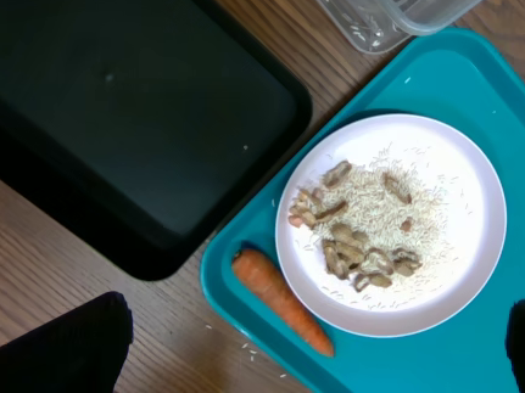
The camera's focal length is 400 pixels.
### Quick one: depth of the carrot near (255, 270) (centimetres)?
30.3 cm

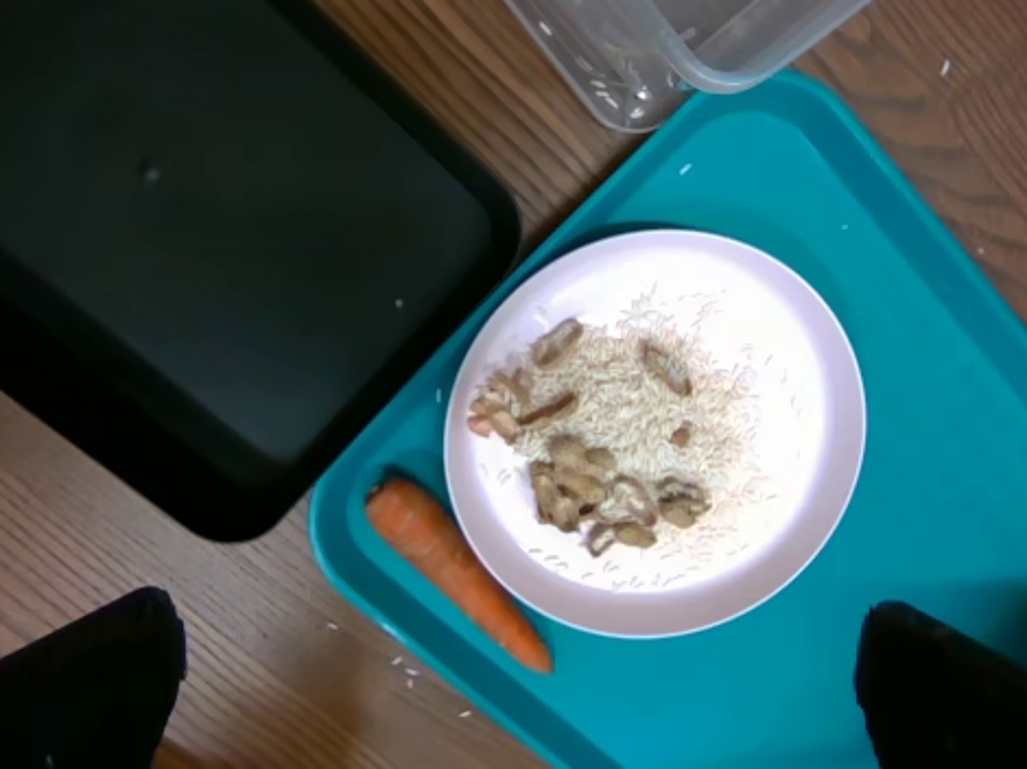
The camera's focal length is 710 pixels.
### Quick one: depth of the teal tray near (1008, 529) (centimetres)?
35.4 cm

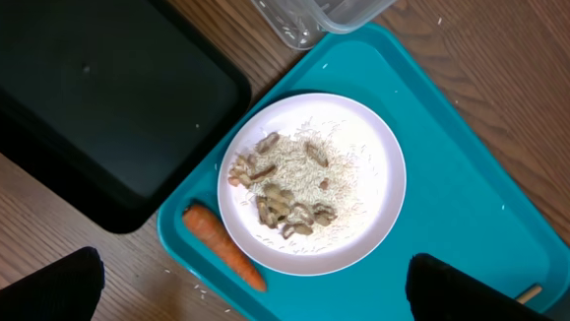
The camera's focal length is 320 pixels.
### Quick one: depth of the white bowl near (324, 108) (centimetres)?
30.9 cm

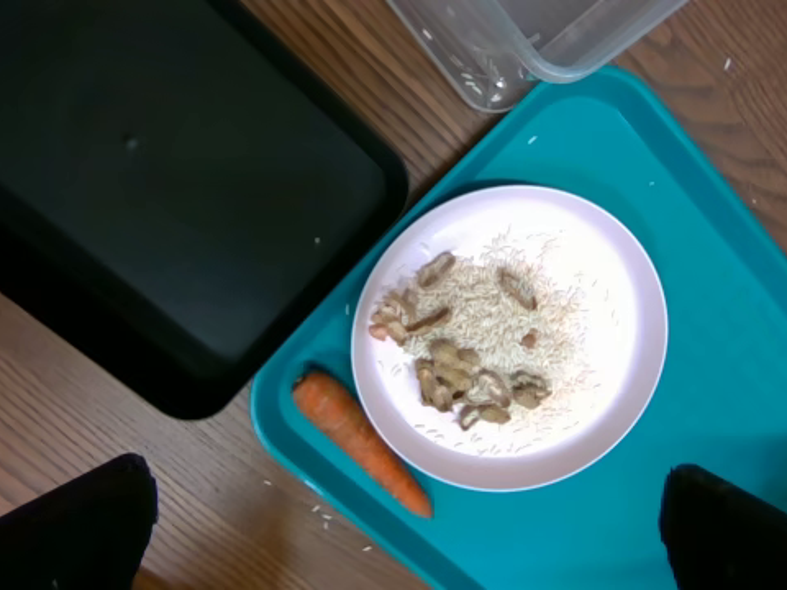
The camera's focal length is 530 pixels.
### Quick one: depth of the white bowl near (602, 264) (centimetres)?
31.8 cm

